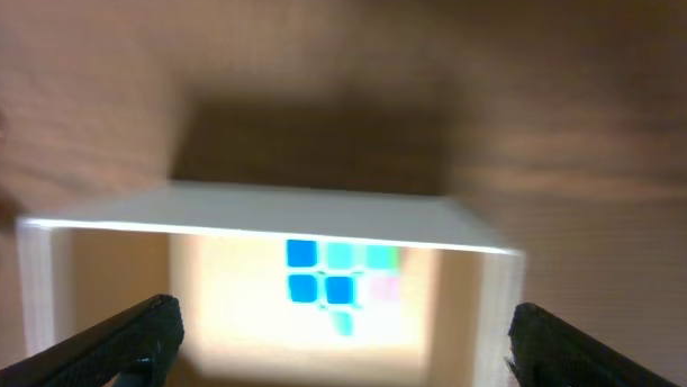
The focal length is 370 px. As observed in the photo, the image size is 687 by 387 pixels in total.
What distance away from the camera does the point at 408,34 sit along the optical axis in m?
0.231

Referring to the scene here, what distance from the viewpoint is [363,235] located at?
0.499 ft

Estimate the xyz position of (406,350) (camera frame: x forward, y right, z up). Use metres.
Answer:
(0.257, 0.045, -0.111)

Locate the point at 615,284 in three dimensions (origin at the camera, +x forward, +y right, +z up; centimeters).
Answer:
(24.7, 18.6, -6.2)

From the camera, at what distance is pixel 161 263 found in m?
0.246

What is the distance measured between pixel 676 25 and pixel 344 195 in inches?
9.09

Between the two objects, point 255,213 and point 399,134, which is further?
point 399,134

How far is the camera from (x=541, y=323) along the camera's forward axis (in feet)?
0.268

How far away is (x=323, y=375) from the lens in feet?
0.859

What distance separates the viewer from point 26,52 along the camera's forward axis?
9.48 inches

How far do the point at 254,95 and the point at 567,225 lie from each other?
0.225m

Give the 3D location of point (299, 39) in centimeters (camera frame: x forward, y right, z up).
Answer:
(23.3, -2.8, 9.8)

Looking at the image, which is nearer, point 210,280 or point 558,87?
point 558,87

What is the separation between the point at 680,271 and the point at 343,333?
0.763 ft

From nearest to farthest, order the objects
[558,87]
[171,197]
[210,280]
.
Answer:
1. [171,197]
2. [558,87]
3. [210,280]

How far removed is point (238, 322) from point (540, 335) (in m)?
0.222

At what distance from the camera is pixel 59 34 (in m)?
0.238

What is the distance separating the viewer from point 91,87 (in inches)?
9.54

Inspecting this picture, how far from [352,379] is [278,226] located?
0.160 meters

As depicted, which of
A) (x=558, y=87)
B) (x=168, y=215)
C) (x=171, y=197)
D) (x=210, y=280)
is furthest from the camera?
(x=210, y=280)

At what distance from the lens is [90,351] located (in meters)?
0.064

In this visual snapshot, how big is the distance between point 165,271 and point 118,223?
11.1cm
